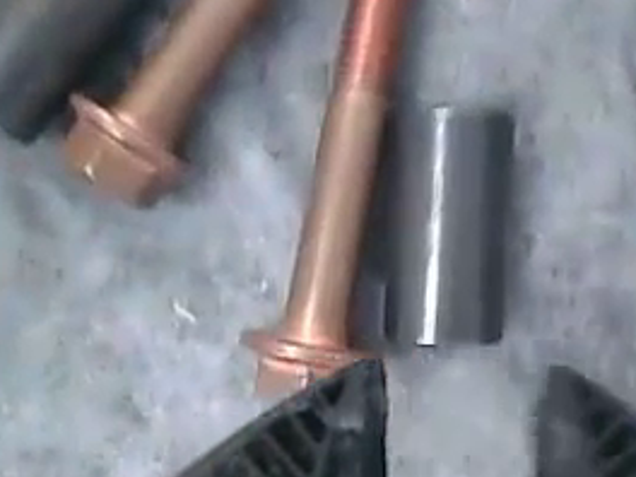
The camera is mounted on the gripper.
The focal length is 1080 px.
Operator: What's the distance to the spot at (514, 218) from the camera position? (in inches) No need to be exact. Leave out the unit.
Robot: 7
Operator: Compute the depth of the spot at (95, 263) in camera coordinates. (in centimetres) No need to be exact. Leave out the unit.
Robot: 17
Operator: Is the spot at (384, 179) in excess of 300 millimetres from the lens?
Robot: no
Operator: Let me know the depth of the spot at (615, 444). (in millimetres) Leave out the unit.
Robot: 110
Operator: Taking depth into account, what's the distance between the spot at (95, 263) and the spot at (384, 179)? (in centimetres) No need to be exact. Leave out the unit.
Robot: 5
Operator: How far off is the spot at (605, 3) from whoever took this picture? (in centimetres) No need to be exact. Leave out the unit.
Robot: 17
